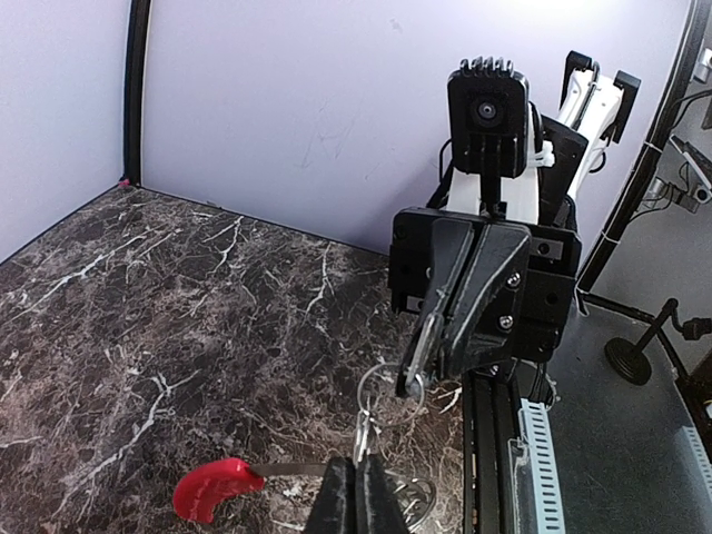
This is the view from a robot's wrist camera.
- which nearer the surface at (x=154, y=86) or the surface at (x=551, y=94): The surface at (x=551, y=94).
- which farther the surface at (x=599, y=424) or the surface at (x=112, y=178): The surface at (x=112, y=178).
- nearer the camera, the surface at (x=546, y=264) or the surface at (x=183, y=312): The surface at (x=546, y=264).
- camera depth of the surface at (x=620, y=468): 372mm.
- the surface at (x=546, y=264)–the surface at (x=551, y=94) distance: 525mm.
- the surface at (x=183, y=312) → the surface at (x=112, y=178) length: 463mm.
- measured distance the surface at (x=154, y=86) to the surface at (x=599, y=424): 998mm.
